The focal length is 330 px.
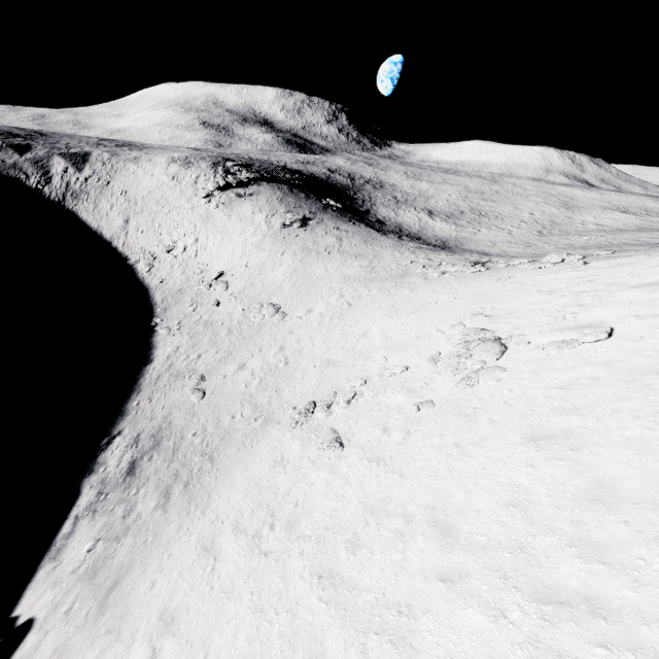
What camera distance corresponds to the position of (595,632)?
4898 millimetres

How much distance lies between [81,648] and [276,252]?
36594mm

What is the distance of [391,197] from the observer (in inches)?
2837

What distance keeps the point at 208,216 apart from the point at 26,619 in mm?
43224

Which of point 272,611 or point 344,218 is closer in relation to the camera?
point 272,611

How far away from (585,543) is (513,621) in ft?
6.37

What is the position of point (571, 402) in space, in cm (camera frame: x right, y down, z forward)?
(684, 205, 930)

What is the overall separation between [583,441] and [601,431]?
48 cm

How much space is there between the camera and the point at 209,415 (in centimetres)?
2042

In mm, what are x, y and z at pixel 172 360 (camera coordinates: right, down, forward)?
(-13254, 2651, 27812)

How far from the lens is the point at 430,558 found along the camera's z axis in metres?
7.45

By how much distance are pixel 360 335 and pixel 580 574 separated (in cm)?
1801

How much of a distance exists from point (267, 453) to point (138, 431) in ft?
32.6

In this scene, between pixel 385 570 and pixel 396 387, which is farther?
pixel 396 387

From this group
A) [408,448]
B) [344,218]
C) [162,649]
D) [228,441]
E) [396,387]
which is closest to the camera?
[162,649]

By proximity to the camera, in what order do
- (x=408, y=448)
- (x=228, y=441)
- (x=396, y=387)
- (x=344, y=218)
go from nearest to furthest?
(x=408, y=448) → (x=396, y=387) → (x=228, y=441) → (x=344, y=218)

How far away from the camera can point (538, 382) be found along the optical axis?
10.8m

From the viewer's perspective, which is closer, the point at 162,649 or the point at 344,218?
the point at 162,649

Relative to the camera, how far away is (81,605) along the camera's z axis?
10445 millimetres

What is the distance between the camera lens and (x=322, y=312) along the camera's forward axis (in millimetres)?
29172

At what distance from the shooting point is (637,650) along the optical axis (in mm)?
4508

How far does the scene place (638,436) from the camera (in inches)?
290

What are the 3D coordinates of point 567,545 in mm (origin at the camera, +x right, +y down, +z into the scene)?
(4462, 4038, 6168)
